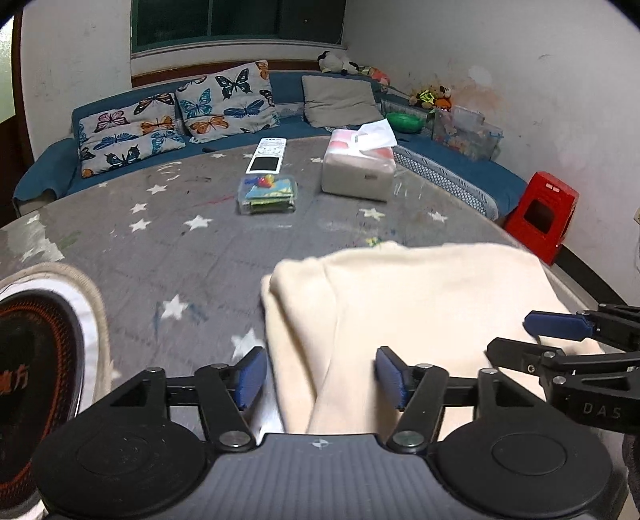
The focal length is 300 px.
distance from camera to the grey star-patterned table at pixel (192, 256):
10 in
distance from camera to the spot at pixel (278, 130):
65 in
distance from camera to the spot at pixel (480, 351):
7 in
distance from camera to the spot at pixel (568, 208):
44 in
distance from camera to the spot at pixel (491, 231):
13 in
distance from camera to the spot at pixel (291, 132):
65 in
